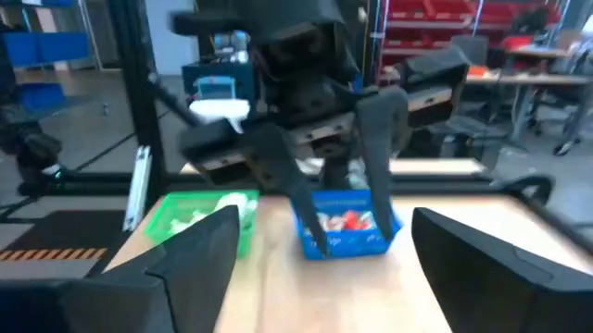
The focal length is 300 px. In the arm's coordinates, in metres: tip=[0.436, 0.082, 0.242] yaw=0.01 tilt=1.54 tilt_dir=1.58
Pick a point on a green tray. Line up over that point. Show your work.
Green tray: pixel (182, 203)
Where the gripper would land: below the image
Offset right in the image ≈ -0.210 m
Offset up in the image ≈ 0.351 m
Image right, in the arm's axes = (cos(yaw), sin(yaw)) = (cos(0.01), sin(0.01)) = (1.000, 0.010)
Image up, in the arm's axes = (-sin(yaw), cos(yaw)) = (-0.010, 1.000)
Move = offset right * image right + offset up * image up = -0.210 * (1.000, 0.010) + 0.351 * (-0.010, 1.000) = (-0.214, 0.349) m
Goal = tip + move = (0.436, 0.082) + (-0.214, 0.349) = (0.222, 0.431) m
Distance to move = sqrt((-0.214)^2 + 0.349^2) = 0.409 m
Lined up to begin with (within 0.02 m)? 0.409 >= 0.02, so no
